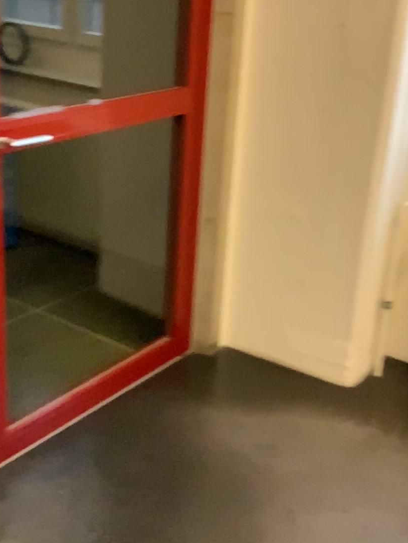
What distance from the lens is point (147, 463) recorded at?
8.49 feet

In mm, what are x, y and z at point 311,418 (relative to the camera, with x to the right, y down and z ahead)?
(382, 526, 2903)

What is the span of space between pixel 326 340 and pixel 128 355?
0.77 metres

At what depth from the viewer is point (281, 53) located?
2.82 metres

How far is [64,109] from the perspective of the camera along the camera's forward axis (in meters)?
2.43

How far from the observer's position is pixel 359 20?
264 centimetres

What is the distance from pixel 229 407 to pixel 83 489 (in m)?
0.70

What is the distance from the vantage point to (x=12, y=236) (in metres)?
4.19

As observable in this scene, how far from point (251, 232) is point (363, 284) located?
47cm

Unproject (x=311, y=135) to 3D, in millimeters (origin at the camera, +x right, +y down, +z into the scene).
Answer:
(384, -488, 2858)

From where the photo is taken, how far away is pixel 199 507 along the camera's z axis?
2400 millimetres

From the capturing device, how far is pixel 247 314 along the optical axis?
3.24m

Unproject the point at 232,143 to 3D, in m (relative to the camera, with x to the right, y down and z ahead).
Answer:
(0.11, -0.48, 3.00)

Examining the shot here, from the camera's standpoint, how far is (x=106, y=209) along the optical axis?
3657mm

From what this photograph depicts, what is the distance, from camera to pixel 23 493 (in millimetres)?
2400

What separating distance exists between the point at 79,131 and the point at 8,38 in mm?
1905
